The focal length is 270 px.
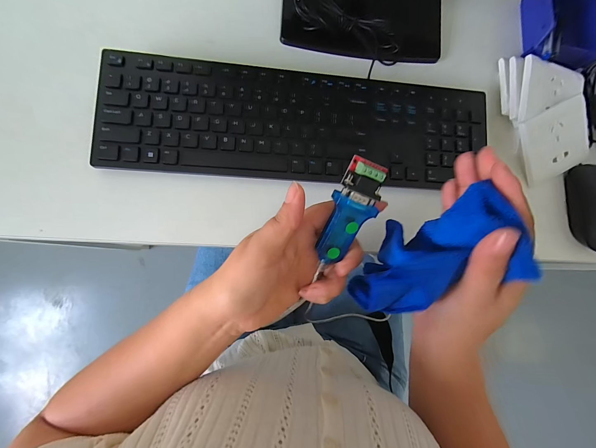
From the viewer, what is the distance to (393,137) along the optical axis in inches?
12.27

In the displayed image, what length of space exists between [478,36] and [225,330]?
0.49m

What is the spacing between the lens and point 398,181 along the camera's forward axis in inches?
12.22

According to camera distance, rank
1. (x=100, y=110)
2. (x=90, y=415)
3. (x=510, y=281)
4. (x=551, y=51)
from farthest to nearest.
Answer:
(x=551, y=51)
(x=100, y=110)
(x=90, y=415)
(x=510, y=281)

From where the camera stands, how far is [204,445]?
18.0 cm

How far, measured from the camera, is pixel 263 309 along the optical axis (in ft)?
0.71

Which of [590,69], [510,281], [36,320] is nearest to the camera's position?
[510,281]

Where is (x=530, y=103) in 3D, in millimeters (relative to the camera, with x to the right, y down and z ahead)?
(275, -143, 321)

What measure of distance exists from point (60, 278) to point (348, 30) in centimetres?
113.0

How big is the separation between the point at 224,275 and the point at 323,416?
0.14m

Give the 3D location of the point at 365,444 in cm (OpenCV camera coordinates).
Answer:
(4.9, 15.8, 19.4)

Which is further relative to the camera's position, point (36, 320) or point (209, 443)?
point (36, 320)

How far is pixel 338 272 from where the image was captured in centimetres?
22.0

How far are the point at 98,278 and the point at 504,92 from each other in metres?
1.18

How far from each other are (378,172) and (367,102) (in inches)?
5.97

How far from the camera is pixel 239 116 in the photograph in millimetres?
292

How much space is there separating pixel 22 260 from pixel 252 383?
110.5cm

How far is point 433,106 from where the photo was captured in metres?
0.32

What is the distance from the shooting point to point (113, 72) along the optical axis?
27.9 centimetres

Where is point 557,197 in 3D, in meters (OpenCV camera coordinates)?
(0.341, -0.035, 0.356)

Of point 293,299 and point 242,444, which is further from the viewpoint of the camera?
point 293,299

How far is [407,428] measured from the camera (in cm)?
21.7

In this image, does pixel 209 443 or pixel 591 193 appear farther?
pixel 591 193
